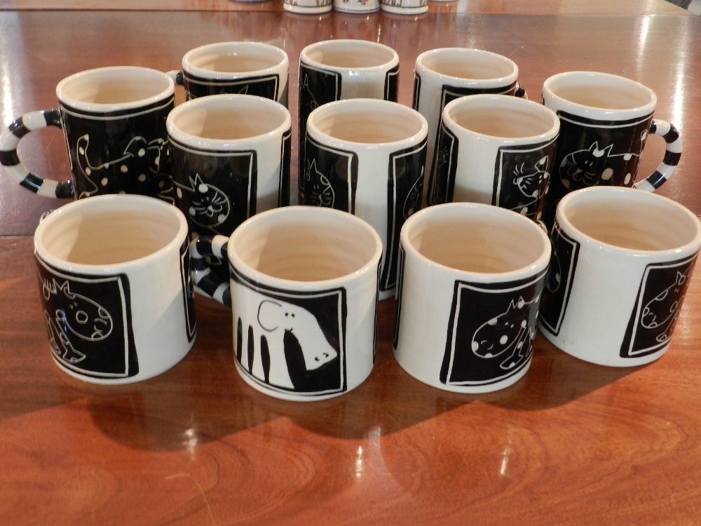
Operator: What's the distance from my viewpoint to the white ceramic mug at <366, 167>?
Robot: Roughly 694 mm.
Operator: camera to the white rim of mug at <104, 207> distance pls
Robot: 689 mm or so.
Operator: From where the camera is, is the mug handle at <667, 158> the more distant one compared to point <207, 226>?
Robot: yes
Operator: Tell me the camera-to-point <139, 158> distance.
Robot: Looks like 751 mm.
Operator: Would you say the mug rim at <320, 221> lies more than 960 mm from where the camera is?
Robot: no
